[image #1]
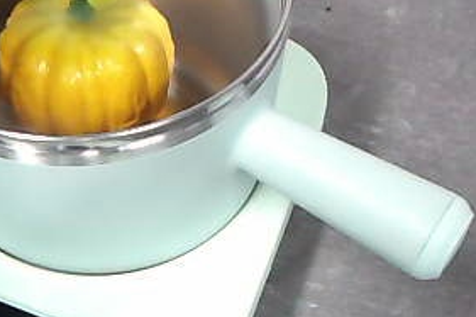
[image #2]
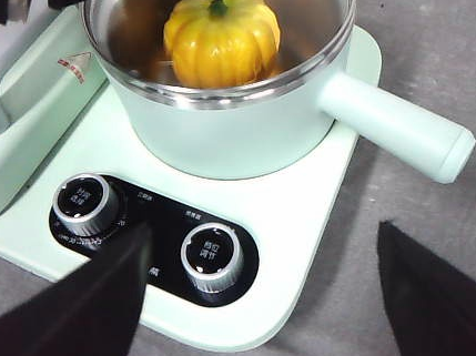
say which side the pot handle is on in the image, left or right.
right
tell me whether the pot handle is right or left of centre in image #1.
right
